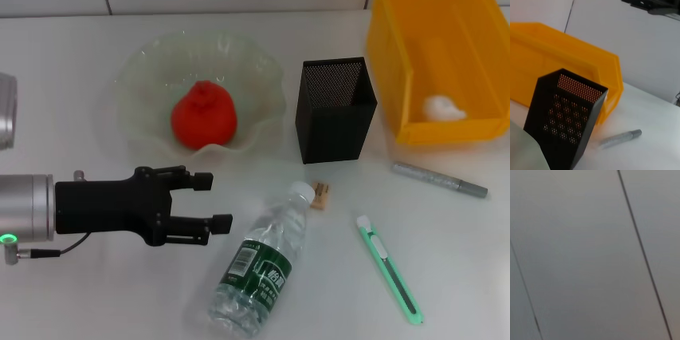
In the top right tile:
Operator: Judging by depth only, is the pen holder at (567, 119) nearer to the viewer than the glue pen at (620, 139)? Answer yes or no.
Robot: yes
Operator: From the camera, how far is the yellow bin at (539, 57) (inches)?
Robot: approx. 17 in
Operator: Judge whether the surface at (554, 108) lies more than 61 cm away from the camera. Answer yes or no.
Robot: no
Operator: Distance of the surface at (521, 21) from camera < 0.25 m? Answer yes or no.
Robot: no
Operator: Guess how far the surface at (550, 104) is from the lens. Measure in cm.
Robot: approx. 31 cm
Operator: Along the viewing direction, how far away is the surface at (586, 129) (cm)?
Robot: approx. 32 cm
